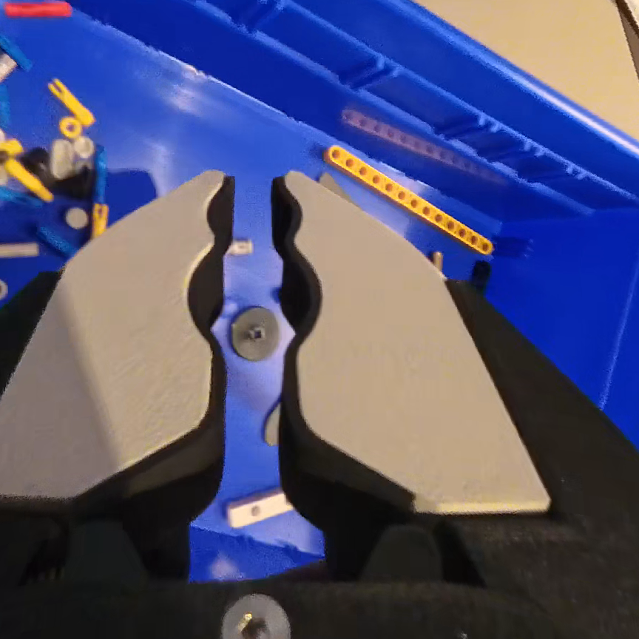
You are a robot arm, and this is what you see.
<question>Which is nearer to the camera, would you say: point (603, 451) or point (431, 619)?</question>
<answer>point (431, 619)</answer>
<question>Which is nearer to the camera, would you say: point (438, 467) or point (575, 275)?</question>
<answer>point (438, 467)</answer>
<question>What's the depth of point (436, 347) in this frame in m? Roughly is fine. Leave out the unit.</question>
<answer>0.09</answer>
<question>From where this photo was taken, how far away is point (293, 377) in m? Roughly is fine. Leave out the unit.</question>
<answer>0.08</answer>
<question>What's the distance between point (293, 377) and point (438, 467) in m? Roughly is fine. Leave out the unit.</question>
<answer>0.02</answer>
